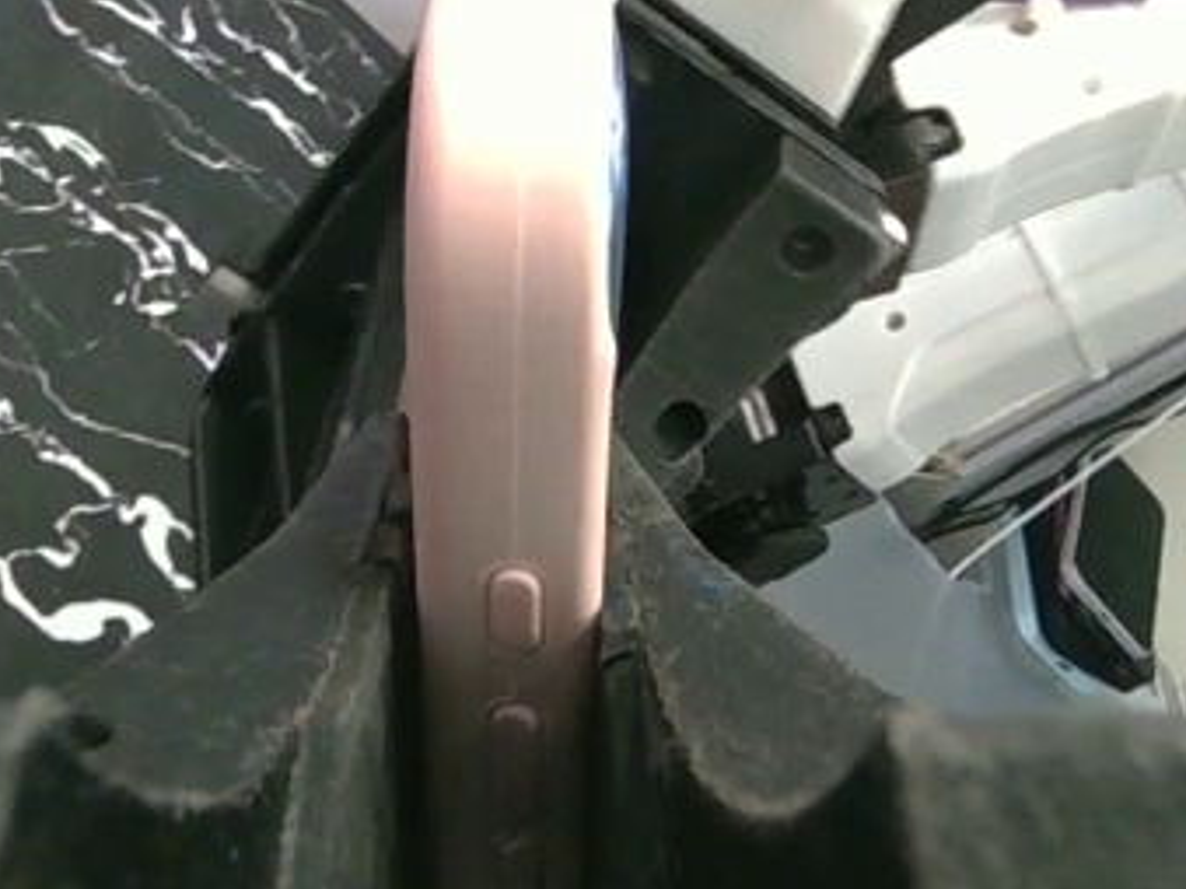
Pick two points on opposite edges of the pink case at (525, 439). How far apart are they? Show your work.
Actual size ≈ 1.1 cm
Edges: (410, 437), (606, 441)
Apparent size = √((606 - 410)² + (441 - 437)²) = 196 px
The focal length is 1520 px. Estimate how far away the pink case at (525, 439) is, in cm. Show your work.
Depth = focal length × actual size / apparent size = 1520 × 1.1 / 196 = 8.5 cm
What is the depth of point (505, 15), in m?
0.085
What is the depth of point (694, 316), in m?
0.220
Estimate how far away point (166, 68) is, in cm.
60.9
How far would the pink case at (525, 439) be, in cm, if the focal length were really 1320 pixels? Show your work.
Depth = focal length × actual size / apparent size = 1320 × 1.1 / 196 = 7.4 cm
